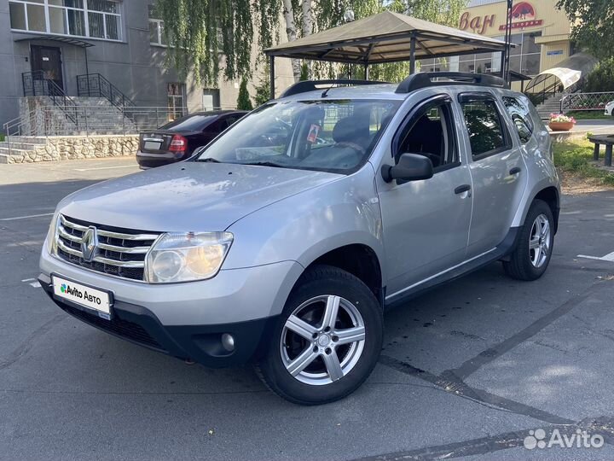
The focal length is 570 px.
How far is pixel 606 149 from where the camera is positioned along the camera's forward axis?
483 inches

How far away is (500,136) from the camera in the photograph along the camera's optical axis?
491 centimetres

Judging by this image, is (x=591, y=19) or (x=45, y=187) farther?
(x=591, y=19)

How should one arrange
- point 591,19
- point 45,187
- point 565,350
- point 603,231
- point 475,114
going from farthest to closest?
point 591,19 → point 45,187 → point 603,231 → point 475,114 → point 565,350

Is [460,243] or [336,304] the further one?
[460,243]

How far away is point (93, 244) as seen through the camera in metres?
3.11

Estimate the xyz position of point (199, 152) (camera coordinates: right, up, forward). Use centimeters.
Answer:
(-89, 64, 468)

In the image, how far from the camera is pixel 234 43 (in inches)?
843

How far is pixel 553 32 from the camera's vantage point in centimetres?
4359

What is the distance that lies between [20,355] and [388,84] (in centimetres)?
342

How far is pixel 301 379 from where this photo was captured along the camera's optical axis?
321 cm

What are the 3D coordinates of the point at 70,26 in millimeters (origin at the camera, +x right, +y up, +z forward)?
(-10201, 8767, 24531)

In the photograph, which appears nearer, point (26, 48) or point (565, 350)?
point (565, 350)

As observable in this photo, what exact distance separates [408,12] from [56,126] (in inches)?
548

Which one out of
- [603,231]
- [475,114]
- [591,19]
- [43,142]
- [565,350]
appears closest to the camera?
[565,350]

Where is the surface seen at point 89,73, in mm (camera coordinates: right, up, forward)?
(-9558, 6891, 25062)

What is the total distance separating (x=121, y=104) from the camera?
2541 cm

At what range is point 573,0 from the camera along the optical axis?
15.1 m

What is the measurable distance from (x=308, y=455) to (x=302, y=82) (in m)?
3.48

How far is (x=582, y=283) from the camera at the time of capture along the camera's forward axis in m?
5.37

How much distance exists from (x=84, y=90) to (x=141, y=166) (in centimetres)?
1569

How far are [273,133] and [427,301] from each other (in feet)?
6.55

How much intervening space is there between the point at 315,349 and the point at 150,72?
86.4 ft
